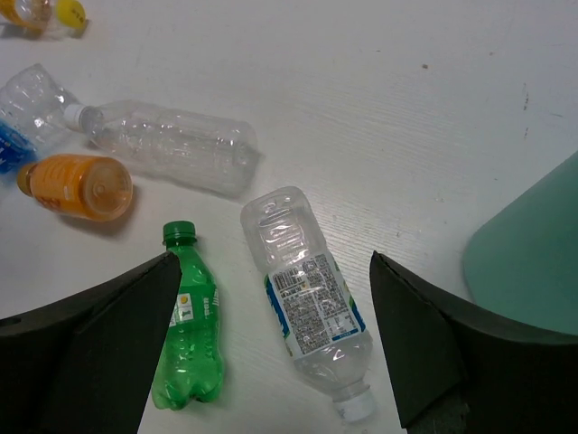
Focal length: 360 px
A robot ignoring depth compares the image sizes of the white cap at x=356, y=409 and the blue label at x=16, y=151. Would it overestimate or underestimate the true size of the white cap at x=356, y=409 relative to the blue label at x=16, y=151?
overestimate

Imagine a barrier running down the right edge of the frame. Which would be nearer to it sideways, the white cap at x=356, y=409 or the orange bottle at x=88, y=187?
the white cap

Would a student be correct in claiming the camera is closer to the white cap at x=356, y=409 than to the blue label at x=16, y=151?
yes

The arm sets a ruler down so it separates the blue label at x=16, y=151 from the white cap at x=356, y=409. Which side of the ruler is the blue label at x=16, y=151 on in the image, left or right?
left

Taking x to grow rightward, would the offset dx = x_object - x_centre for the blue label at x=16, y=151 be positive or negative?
negative

